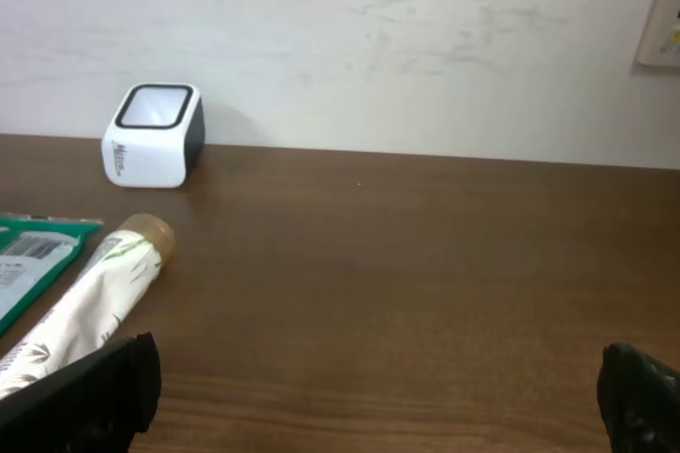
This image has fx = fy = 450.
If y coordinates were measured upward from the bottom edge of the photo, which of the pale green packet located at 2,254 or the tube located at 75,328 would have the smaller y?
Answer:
the tube
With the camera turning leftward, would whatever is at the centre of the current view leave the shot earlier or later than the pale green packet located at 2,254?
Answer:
earlier
